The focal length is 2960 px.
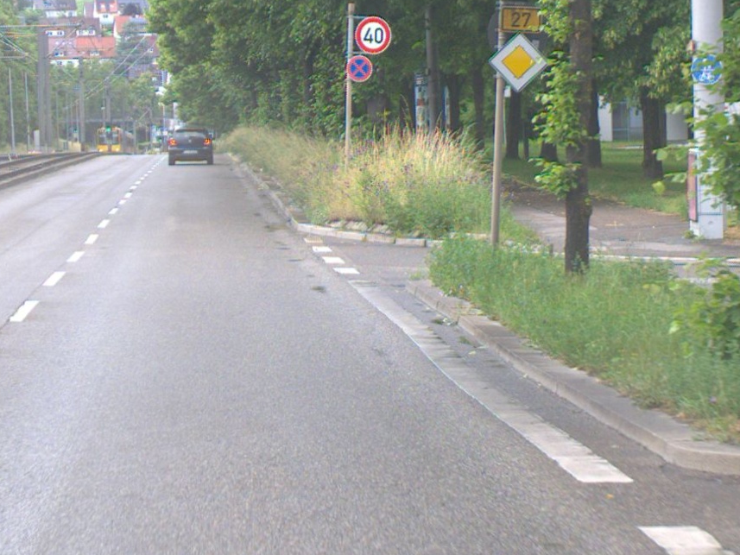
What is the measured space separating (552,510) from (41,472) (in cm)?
247

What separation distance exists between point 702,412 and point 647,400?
0.88m

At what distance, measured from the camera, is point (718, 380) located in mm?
14928

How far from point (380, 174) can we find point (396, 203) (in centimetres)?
71

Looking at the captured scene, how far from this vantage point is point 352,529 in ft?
37.1

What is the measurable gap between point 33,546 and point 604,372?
777cm

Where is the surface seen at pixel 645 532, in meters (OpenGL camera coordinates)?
(1.02, -0.94, -11.11)

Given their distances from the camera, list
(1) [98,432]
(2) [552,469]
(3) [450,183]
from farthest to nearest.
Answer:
(3) [450,183], (1) [98,432], (2) [552,469]

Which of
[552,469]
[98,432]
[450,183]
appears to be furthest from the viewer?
[450,183]

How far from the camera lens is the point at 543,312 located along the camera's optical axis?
22.3 metres

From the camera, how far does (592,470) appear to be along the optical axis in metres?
13.3

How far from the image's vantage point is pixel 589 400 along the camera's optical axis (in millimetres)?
16937

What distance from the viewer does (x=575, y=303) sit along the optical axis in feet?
67.2

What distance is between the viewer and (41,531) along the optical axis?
1105 cm

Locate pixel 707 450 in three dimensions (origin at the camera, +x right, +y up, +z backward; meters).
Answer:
(1.53, -0.78, -13.53)

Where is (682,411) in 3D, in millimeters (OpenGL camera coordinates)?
(1613, -686, -15398)

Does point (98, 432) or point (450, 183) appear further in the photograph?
point (450, 183)

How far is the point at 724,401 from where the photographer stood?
14.6 metres

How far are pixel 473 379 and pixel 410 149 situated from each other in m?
27.5

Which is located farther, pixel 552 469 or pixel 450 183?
pixel 450 183

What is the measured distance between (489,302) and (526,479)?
11784 millimetres

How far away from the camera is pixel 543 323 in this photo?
865 inches
